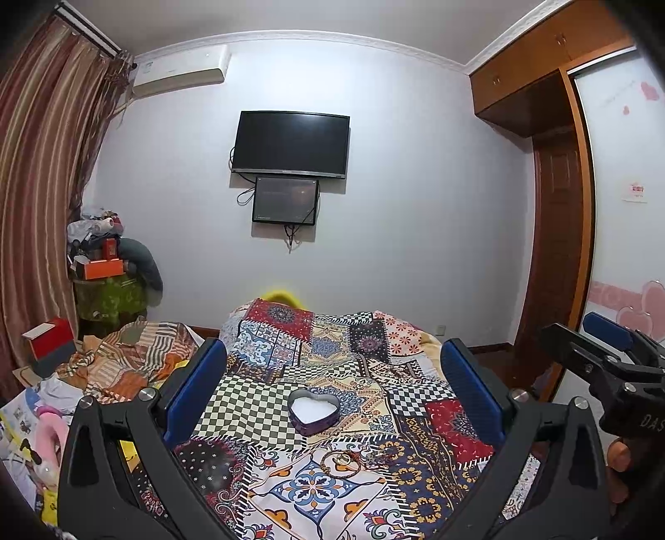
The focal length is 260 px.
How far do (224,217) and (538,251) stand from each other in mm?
2463

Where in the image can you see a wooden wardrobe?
(553, 187)

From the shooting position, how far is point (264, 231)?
1.58 meters

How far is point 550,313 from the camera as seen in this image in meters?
1.47

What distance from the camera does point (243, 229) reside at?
5.122ft

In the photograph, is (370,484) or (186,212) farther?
(186,212)

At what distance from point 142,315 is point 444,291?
7.414 feet

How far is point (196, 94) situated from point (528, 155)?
2.85 metres

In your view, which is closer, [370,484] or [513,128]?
[370,484]

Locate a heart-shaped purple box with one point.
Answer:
(313, 410)

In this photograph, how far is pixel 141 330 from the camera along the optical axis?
0.94 metres

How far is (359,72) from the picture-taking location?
4.801ft

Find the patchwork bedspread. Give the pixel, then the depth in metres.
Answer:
(266, 407), 0.433 metres

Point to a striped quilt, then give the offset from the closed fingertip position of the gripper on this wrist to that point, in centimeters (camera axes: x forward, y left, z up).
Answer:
(133, 357), offset (63.5, 82.1, -33.6)

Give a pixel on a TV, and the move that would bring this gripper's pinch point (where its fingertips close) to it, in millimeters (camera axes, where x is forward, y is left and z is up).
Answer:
(291, 143), offset (1313, 257, 805)

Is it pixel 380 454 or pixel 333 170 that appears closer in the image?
pixel 380 454

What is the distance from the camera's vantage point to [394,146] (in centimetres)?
157.8

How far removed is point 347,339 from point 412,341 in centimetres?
24.4

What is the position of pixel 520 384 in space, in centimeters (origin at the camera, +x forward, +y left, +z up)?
(141.1, -142.9, -88.7)

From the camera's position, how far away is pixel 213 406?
1.281ft

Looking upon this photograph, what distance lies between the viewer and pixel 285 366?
2.206ft

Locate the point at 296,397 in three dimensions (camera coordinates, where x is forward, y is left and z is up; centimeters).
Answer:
(45.2, 7.2, -25.5)
